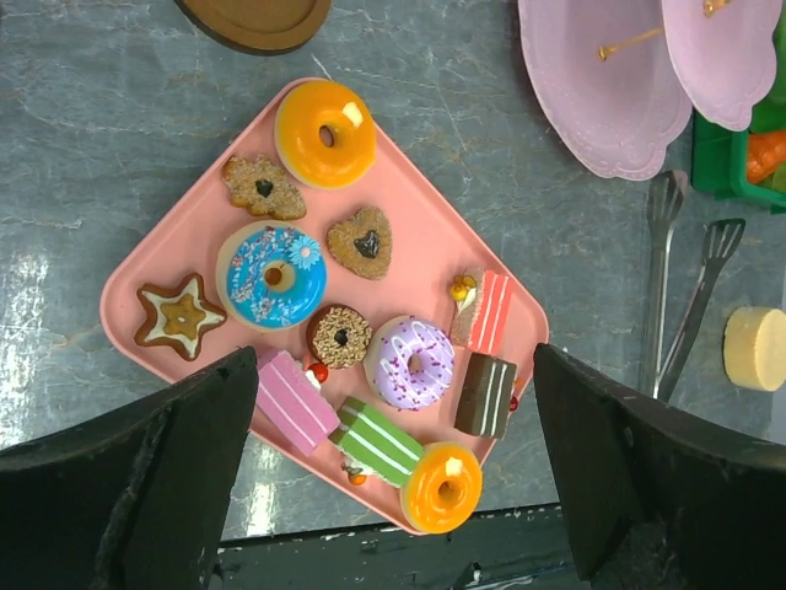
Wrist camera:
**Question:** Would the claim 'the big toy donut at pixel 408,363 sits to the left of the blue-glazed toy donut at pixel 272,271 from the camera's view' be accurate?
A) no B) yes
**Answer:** A

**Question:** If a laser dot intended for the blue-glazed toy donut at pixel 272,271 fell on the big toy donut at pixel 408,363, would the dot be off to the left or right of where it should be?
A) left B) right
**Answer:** B

